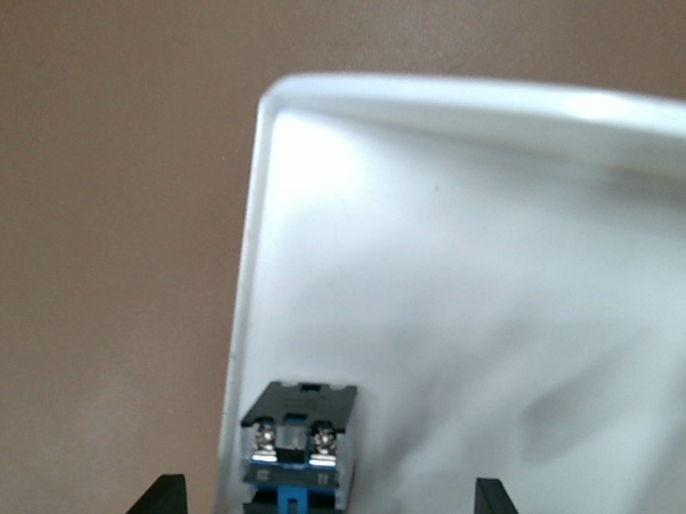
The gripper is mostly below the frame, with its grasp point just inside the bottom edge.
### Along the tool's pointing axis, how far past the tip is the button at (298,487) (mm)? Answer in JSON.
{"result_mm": 7}

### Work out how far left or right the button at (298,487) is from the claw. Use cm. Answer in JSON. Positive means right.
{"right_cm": -1.3}

